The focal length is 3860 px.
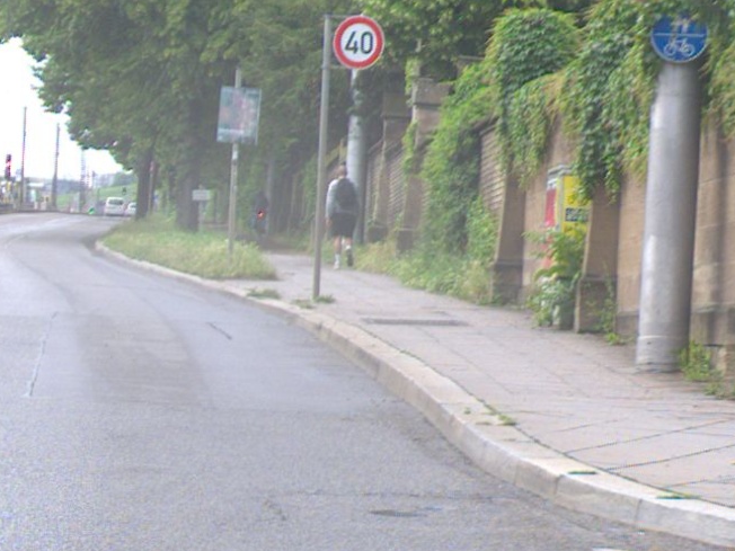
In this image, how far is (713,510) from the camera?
1688cm

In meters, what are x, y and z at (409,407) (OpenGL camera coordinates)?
(0.27, -0.83, -24.56)

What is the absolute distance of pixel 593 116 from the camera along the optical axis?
39517 mm

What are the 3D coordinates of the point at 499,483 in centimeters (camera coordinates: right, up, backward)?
(65, -102, -1906)

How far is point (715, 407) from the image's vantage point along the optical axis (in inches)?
925

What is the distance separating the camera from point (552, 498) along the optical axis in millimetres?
18550

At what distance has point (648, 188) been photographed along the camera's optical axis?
34.1 meters

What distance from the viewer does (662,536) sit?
661 inches

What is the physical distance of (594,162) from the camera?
39.9 m

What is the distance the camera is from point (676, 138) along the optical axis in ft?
104

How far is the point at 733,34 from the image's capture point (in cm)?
2784
